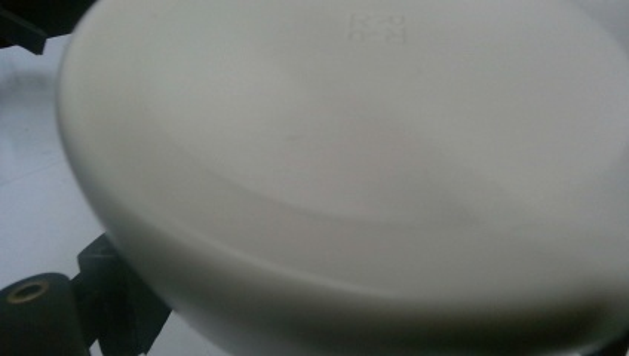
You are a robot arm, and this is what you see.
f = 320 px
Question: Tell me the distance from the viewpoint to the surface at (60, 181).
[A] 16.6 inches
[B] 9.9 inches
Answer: B

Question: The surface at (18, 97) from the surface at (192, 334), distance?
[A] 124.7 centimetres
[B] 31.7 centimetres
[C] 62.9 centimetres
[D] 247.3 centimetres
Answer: B

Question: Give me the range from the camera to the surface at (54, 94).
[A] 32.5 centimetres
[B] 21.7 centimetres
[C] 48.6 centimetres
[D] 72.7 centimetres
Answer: A

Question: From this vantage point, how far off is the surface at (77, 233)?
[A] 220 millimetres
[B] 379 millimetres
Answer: A

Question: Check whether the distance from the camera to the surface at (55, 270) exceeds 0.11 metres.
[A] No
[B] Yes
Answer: B

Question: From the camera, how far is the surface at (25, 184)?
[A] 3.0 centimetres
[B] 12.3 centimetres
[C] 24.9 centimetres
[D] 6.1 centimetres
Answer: C

